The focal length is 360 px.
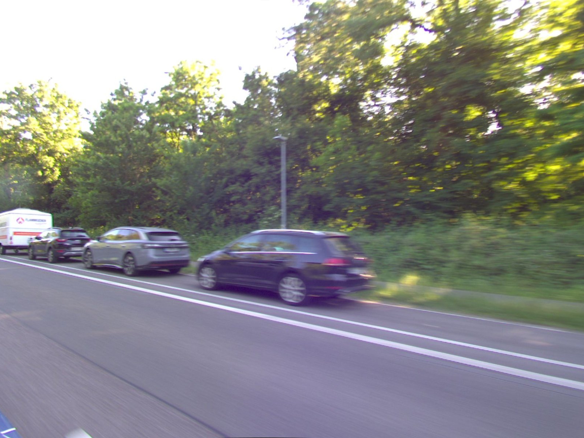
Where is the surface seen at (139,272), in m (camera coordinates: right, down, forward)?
(-4.65, 1.59, 10.82)

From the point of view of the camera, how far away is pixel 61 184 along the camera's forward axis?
3953 cm

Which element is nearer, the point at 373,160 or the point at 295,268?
the point at 295,268

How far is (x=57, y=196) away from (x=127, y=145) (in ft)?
69.5

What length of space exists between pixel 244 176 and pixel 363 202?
308 inches

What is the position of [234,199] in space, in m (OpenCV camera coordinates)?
(-3.44, -1.09, 21.34)

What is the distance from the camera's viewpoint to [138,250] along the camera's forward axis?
10.7 meters

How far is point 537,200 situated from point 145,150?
24156 mm

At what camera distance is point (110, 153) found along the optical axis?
24483mm

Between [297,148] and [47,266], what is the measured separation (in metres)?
13.6

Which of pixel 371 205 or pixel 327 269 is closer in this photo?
pixel 327 269

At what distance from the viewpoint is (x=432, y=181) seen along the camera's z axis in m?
19.3

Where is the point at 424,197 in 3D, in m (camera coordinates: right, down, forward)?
(6.03, -0.97, 17.12)

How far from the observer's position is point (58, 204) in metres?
42.3

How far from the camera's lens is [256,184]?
1936 centimetres

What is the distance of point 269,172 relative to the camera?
2006cm

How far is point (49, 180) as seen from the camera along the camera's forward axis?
1524 inches

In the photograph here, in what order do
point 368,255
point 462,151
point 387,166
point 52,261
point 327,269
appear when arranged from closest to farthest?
point 327,269 → point 368,255 → point 52,261 → point 462,151 → point 387,166

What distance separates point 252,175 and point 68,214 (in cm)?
2991

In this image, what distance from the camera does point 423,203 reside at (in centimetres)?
1685

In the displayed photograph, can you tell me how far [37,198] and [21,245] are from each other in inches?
984

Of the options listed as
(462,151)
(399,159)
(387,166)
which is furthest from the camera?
(399,159)
